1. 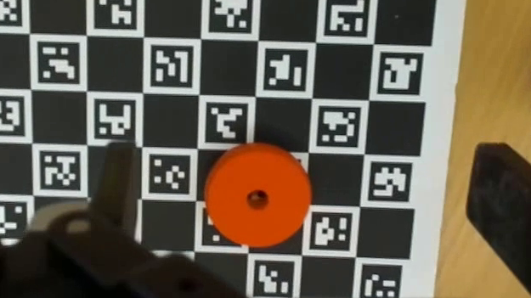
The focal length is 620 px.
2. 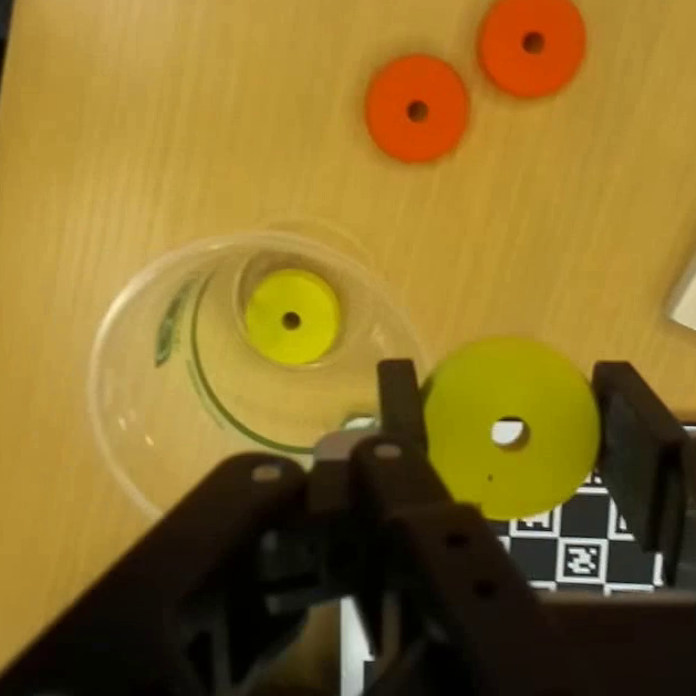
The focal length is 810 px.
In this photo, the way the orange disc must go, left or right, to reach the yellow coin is left.
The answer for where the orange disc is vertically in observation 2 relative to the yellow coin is up.
